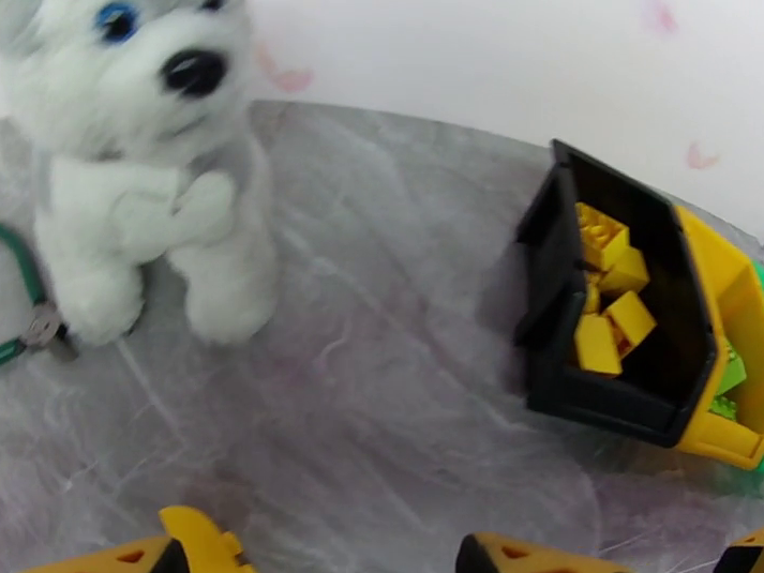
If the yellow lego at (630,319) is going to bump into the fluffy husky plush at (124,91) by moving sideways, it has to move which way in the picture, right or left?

left

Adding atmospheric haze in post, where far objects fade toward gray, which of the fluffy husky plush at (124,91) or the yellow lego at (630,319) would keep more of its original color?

the fluffy husky plush

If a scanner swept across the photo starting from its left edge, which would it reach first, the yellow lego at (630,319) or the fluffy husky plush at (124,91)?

the fluffy husky plush

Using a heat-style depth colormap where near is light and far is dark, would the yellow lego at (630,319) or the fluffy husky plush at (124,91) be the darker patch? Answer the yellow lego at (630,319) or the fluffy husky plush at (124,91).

the yellow lego

